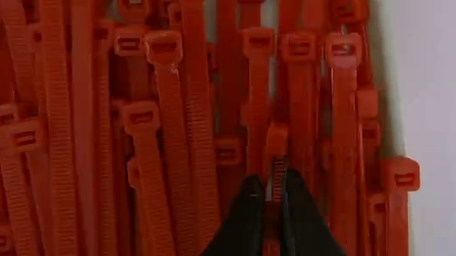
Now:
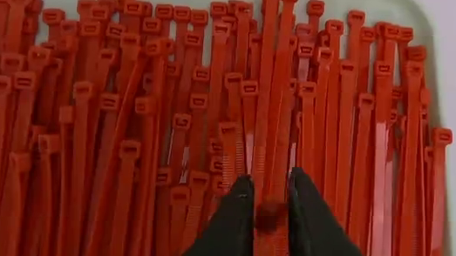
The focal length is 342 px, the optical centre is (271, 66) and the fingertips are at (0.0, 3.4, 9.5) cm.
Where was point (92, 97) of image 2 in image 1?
out of view
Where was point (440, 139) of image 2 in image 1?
[398, 185]
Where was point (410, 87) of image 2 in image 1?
[335, 88]
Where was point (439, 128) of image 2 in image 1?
[396, 162]
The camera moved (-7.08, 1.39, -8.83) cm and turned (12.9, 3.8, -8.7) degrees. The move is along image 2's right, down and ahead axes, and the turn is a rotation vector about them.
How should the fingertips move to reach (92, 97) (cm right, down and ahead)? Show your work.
Match in image 1: out of view, so can't triangulate
Depth ~ 15.9 cm
Right of the camera = (x - centre x) * depth / focal length = (92 - 271) * 15.9 / 342 = -8.3 cm
Down from the camera = (y - centre y) * depth / focal length = (97 - 66) * 15.9 / 342 = 1.4 cm
From the fingertips = (right, down, depth) - fingertips = (-8.3, 1.4, 15.9) - (0.0, 3.4, 9.5) = (-8.3, -2.0, 6.4) cm
Between the fingers? no
